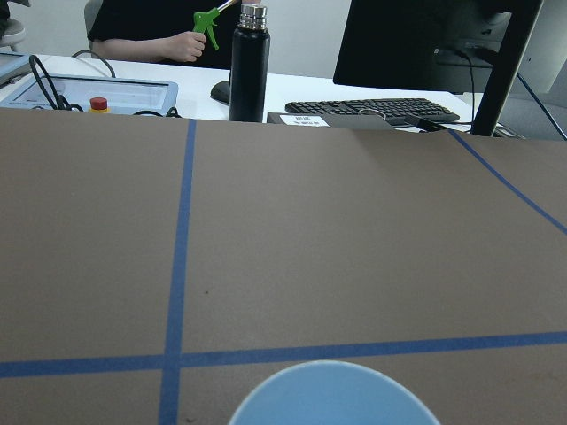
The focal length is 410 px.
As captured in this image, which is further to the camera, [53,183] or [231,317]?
[53,183]

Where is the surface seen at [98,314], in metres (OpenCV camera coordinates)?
(-0.121, 0.068, 0.267)

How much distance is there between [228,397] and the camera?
0.229 m

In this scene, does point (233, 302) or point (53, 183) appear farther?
point (53, 183)

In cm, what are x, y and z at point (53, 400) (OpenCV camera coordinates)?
(-12.2, 10.1, 21.6)

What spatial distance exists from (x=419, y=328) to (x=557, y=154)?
0.508m

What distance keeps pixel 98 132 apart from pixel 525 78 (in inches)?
31.03

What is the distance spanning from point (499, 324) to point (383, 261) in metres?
0.098

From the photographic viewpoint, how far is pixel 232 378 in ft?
0.786

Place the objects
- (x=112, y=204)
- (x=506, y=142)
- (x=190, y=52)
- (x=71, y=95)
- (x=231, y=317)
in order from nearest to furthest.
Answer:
(x=231, y=317) → (x=112, y=204) → (x=506, y=142) → (x=71, y=95) → (x=190, y=52)

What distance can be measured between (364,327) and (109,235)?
8.50 inches

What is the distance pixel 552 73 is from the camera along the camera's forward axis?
0.839 m

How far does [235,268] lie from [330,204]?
144 mm

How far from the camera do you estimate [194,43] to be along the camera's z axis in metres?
1.194

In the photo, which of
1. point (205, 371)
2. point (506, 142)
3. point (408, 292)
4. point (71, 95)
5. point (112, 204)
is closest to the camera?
point (205, 371)

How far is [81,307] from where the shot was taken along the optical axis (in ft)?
0.887

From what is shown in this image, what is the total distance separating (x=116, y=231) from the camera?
1.122ft

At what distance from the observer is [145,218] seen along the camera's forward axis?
1.190 ft

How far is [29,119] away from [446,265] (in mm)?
509

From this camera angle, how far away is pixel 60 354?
0.787ft

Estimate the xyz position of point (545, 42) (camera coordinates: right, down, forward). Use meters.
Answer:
(0.498, -0.320, 0.774)

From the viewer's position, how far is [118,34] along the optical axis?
48.91 inches
